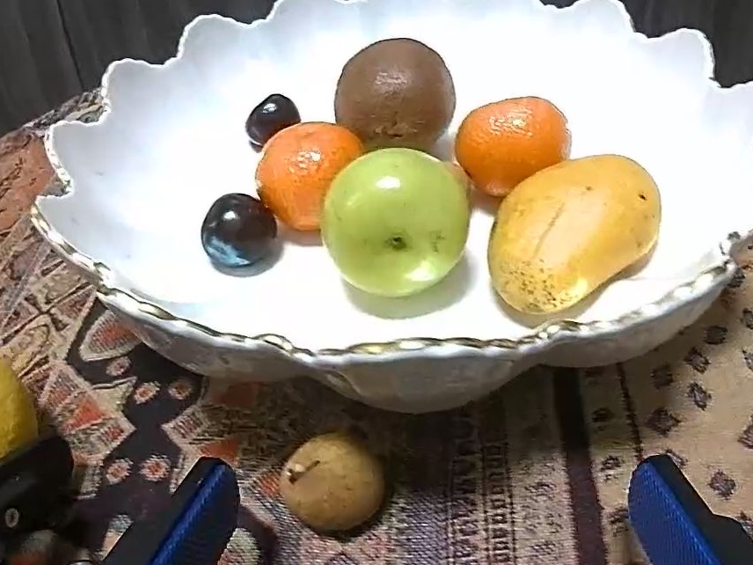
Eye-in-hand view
In the comparison between the small brown fruit at [333, 480] and the kiwi at [397, 87], the closer to the camera is the small brown fruit.
The width across the green apple at [397, 210] works out to 4.5 cm.
Measured from the camera, the farther of the white scalloped bowl at [142, 171] and the green apple at [397, 210] is the white scalloped bowl.
Measured point to point, the kiwi at [397, 87] and the small brown fruit at [333, 480] are 16.0 cm apart.
